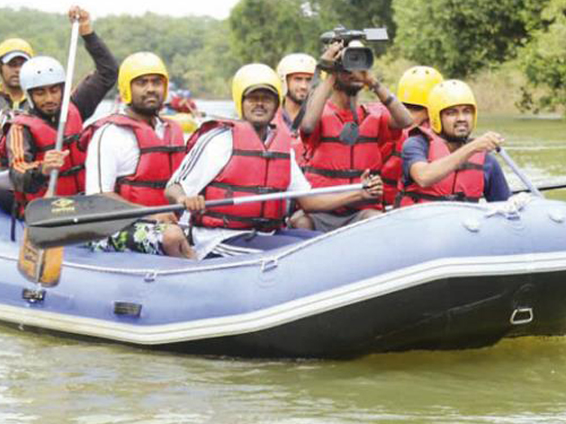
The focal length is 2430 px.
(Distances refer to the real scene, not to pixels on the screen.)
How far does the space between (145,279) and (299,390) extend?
1295 mm

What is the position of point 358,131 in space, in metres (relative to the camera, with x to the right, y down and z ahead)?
(0.37, -0.39, 11.83)

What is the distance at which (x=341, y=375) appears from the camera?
10434mm

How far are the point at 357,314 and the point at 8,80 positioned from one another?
482 cm

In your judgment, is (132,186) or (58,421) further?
(132,186)

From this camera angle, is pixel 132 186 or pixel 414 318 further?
pixel 132 186

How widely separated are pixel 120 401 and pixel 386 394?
1091 mm

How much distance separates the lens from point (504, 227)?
32.2 feet

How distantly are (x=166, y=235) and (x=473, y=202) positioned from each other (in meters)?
1.52

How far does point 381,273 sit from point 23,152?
322cm

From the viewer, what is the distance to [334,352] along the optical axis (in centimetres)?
1063

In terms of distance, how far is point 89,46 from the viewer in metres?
13.6

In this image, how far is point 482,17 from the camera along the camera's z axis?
194 ft

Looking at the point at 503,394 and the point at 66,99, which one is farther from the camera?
the point at 66,99

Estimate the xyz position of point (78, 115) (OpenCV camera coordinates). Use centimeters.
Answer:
(-110, -52, 1308)

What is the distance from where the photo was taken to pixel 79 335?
1184cm

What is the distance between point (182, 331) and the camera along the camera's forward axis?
1091 cm

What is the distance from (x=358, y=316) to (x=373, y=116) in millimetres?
1928

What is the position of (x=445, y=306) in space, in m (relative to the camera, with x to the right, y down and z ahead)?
(0.67, 0.39, 9.97)

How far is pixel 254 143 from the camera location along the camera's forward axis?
11.2 meters

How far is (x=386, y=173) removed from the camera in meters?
12.3
